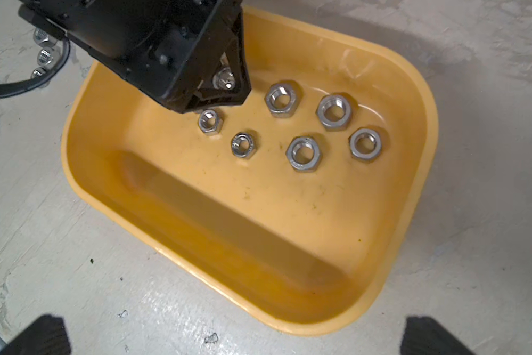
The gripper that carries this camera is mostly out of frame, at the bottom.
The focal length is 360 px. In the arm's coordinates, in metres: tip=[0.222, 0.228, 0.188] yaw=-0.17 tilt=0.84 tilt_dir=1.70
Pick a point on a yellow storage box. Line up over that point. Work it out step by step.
Yellow storage box: pixel (375, 281)
Where the gripper would land: (310, 298)
Error right in the picture ≈ 0.040 m
Error up in the picture ≈ 0.011 m
Picture right, in the arm's axes = (cos(yaw), sin(yaw)) = (cos(-0.17), sin(-0.17)) = (0.986, -0.169)
Picture up, in the arm's axes = (-sin(yaw), cos(yaw)) = (0.169, 0.986)
Move = error right * picture right + error up * picture up = 0.040 * (0.986, -0.169) + 0.011 * (0.169, 0.986) = (0.041, 0.004) m
New position = tip + move = (0.222, 0.228) + (0.041, 0.004) = (0.263, 0.232) m
Length of the move = sqrt(0.041^2 + 0.004^2) = 0.041 m
Lined up to begin with (within 0.02 m)? 0.041 >= 0.02, so no
